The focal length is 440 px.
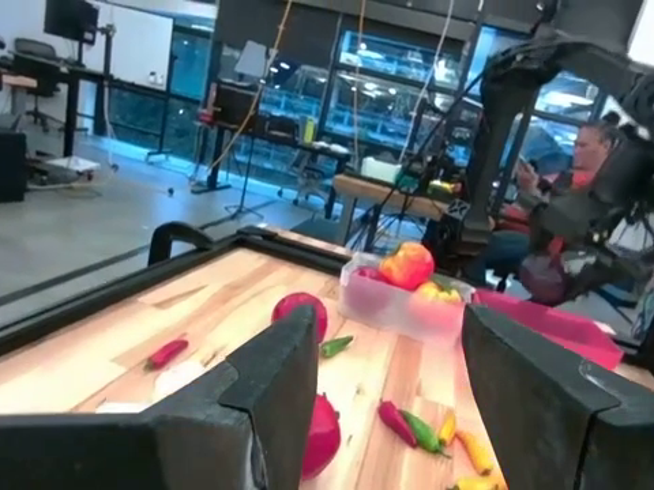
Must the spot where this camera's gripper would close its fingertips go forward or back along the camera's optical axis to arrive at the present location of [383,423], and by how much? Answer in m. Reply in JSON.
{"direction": "forward", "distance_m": 0.307}

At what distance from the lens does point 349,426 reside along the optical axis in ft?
1.324

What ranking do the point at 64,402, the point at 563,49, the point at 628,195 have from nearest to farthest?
the point at 64,402 → the point at 628,195 → the point at 563,49

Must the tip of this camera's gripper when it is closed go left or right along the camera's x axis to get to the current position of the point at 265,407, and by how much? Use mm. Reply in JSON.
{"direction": "left", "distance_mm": 25}

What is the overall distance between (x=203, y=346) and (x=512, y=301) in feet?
1.480

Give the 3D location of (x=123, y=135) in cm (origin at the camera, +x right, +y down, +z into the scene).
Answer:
(-204.4, -110.3, 454.3)

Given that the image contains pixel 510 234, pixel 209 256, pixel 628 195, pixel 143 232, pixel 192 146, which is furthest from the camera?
pixel 192 146

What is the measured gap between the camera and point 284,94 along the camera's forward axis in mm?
4113

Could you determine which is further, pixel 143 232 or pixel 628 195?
pixel 143 232

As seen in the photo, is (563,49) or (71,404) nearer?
(71,404)

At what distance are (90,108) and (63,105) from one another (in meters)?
0.383

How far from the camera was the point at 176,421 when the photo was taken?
0.041 metres

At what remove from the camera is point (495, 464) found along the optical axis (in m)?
0.389

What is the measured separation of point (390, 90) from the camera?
396.0 centimetres

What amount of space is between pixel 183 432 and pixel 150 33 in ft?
15.583

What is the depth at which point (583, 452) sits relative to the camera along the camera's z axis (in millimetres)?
58

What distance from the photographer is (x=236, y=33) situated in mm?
4105

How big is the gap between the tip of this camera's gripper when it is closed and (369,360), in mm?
436

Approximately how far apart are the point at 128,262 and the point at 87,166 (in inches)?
65.89

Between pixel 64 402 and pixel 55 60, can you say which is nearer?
pixel 64 402

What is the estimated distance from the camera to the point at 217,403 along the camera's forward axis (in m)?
0.062

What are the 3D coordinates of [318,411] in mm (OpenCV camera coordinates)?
(-6, 121, 318)

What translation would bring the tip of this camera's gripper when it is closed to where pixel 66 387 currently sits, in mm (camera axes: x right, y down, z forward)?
(-234, 99, 268)

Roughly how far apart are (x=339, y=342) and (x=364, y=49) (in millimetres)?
3882

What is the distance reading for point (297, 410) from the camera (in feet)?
0.276

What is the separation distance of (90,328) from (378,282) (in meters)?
0.343

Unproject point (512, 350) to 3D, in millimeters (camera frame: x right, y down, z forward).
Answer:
(34, 19, 78)
